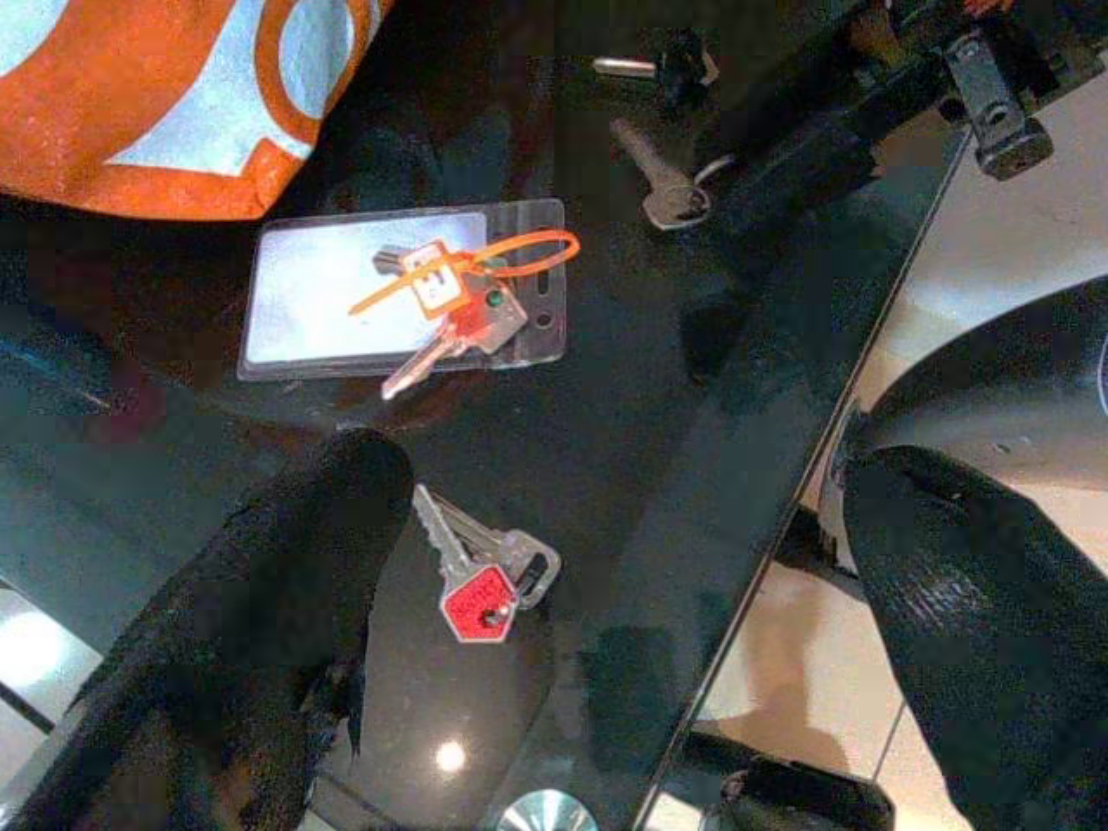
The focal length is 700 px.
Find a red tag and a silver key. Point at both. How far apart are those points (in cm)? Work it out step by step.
Red tag: at (478, 610), depth: about 20.4 cm
Silver key: at (676, 203), depth: about 24.2 cm
Offset across the image: about 14.5 cm
Depth offset = 24.2 - 20.4 = 3.8 cm
Distance = sqrt(offset across the image^2 + depth offset^2) = sqrt(14.5^2 + 3.8^2) = 15.0 cm
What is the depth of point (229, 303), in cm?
24.6
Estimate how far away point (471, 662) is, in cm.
20.8
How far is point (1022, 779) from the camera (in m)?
0.065
